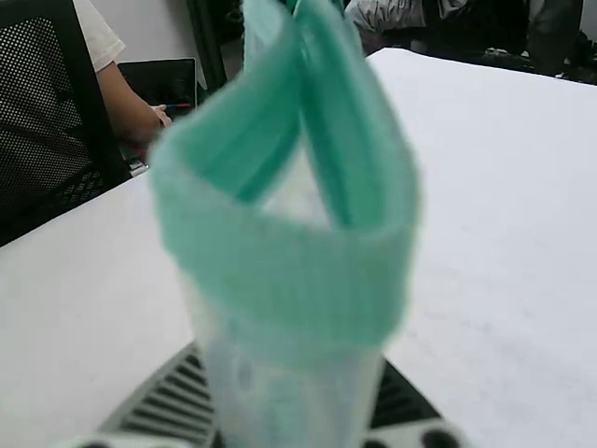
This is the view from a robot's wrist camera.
Estimate the camera's range to pixel x=559, y=203. Use cm.
Answer:
about 35.9 centimetres
Tell me how far into the scene pixel x=502, y=192 sits, measured from the camera. Use cm.
Answer:
about 37.4 centimetres
how far is pixel x=559, y=203 from pixel x=474, y=340 in real life
Use cm.
Answer:
about 17.0 centimetres
I need to know which is nearer the camera, pixel x=62, y=176 or pixel x=145, y=236.
Answer:
pixel x=145, y=236
Farther one, pixel x=472, y=415 or pixel x=169, y=305?
Answer:
pixel x=169, y=305
I'd like the distance from the camera to pixel x=474, y=340. Use cm.
Answer:
about 26.8 centimetres
Judging from the image, how far is pixel x=502, y=192 from pixel x=472, y=415 in cm?
Answer:
about 21.3 centimetres
What's the 3D distance pixel x=62, y=176 to pixel x=145, y=236 in cm?
Answer:
about 27.0 centimetres
